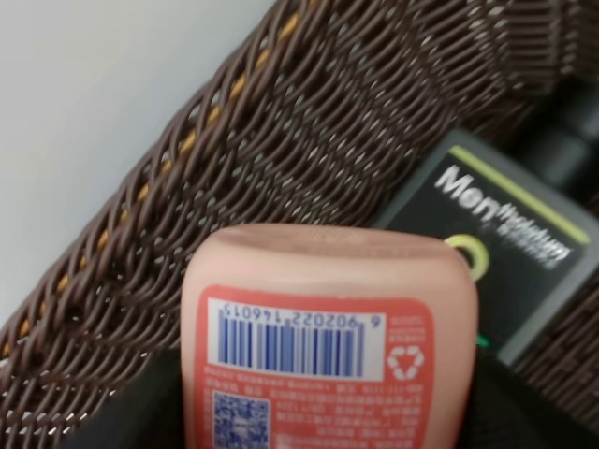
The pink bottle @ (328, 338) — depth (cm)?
9
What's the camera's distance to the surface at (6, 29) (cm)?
17
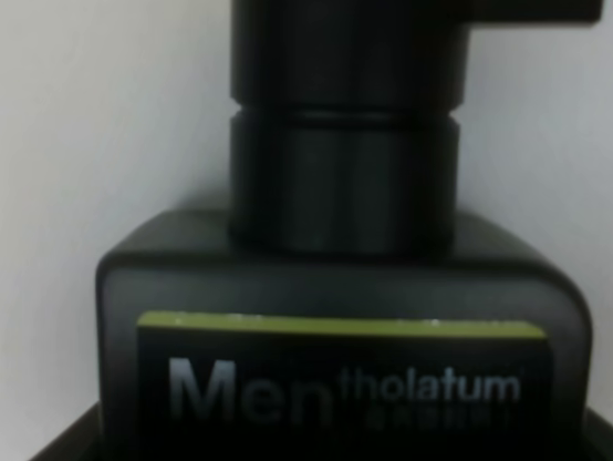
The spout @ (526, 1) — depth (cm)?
8
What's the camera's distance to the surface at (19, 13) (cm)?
11
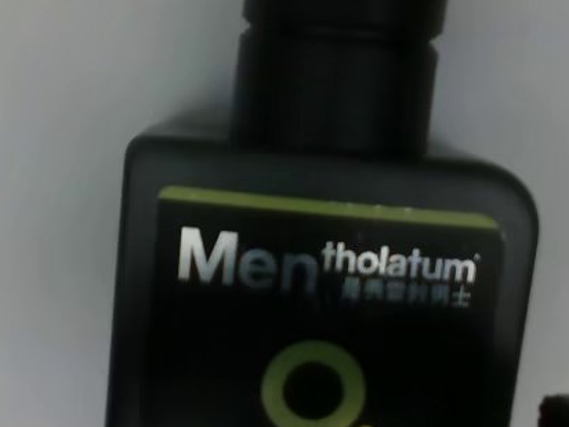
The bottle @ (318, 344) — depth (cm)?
13
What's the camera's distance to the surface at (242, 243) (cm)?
12
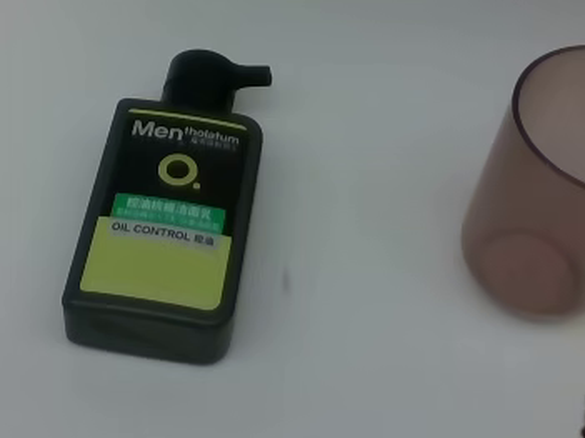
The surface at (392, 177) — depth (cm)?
45
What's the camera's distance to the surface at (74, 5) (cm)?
49
